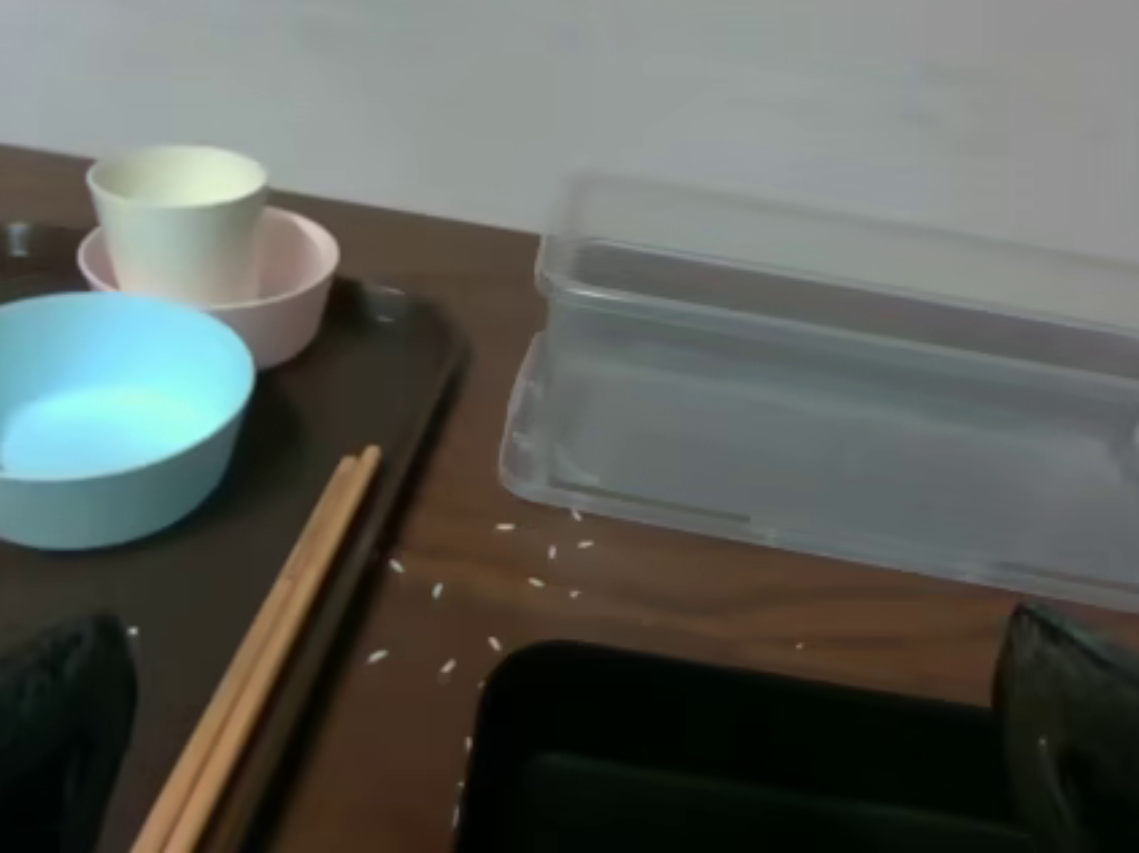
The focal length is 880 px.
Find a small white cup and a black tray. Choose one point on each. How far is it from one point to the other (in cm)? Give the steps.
Small white cup: at (163, 179), depth ~ 40.8 cm
Black tray: at (354, 395), depth ~ 41.7 cm
Gap across the image ~ 13.4 cm
Depth gap = 41.7 - 40.8 = 0.9 cm
Total distance = sqrt(gap across the image**2 + depth gap**2) = sqrt(13.4**2 + 0.9**2) = 13.4 cm
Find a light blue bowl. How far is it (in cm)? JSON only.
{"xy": [74, 395], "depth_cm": 36.1}
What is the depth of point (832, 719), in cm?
26.2
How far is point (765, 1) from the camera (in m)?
0.530
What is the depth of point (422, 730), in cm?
27.3
